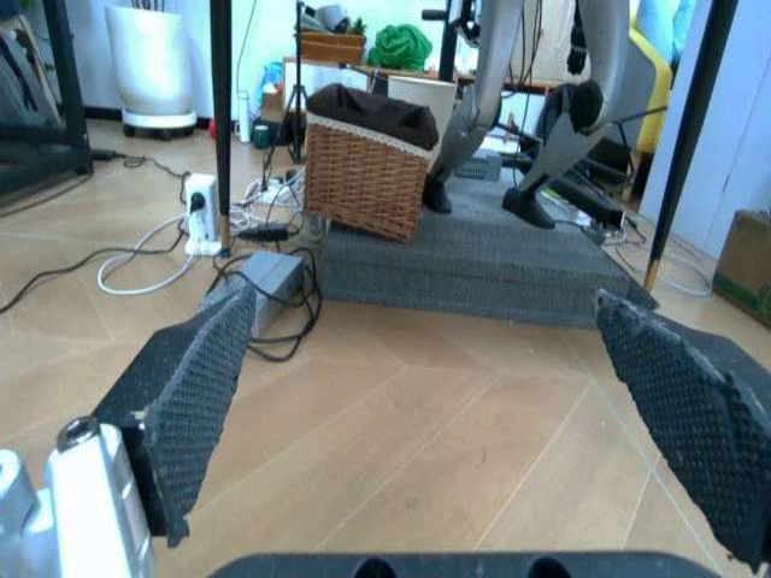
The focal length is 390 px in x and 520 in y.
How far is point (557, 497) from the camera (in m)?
0.595
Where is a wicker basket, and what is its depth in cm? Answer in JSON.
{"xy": [365, 175], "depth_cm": 94.8}
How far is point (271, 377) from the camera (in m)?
0.746
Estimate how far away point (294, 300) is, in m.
0.966
